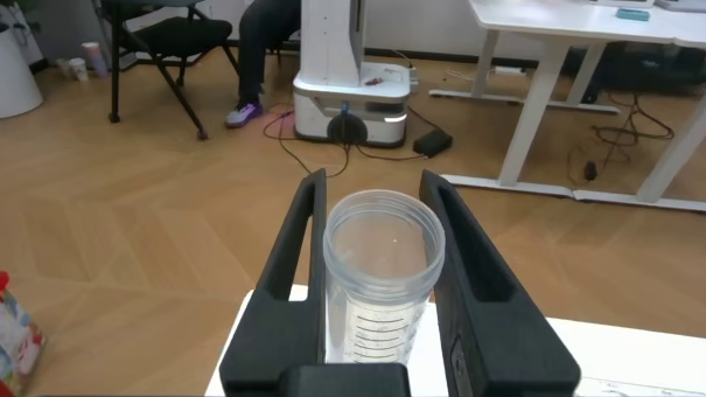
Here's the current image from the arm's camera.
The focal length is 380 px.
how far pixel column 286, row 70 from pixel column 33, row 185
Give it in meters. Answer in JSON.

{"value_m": 1.7}

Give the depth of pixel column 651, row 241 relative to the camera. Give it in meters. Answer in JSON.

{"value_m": 1.5}

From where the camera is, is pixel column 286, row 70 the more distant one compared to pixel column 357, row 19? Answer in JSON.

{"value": true}

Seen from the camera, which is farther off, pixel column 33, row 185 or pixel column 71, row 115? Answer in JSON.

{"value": "pixel column 71, row 115"}

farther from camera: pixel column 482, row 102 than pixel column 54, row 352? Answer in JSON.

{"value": true}

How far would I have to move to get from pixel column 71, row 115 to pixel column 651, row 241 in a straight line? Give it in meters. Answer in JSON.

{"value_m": 2.9}

